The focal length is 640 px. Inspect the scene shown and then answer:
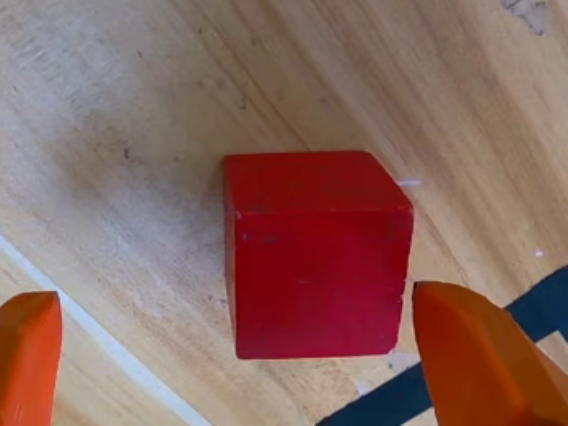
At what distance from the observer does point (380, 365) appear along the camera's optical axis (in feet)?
0.697

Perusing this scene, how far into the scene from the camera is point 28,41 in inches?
6.17

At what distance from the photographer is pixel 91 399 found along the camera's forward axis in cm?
20.2

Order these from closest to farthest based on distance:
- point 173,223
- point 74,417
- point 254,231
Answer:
point 254,231 → point 173,223 → point 74,417

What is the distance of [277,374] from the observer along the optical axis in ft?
0.684

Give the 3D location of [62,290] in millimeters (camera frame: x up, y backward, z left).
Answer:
(-23, -184, 66)

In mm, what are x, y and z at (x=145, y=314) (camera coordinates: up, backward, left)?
(-31, -192, 43)

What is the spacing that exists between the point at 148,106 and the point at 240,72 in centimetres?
2.5

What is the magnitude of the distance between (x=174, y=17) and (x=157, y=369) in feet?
0.353

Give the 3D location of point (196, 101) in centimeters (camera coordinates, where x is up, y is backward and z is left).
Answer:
(2.9, -16.9, 2.3)

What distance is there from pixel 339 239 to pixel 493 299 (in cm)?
8.6

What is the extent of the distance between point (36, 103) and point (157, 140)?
0.107 ft

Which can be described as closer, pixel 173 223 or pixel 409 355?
pixel 173 223

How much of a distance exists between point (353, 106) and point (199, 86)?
41 millimetres

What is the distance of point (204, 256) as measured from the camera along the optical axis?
187 mm

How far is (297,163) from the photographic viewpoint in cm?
17.1

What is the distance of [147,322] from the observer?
193 mm

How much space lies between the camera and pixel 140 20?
16.0 centimetres

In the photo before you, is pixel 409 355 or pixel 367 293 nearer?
pixel 367 293

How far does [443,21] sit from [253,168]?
6.0 cm

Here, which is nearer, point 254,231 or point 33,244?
point 254,231

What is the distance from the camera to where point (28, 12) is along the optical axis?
15.4 cm

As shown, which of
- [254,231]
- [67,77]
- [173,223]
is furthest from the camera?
[173,223]
